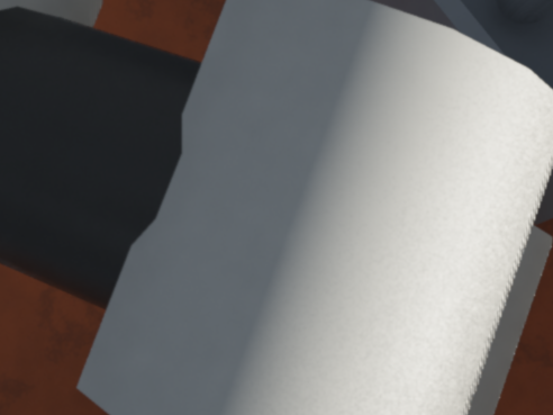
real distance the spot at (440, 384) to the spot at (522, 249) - 49 mm
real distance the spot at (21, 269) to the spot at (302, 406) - 113 mm
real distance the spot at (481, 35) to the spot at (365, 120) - 338 mm
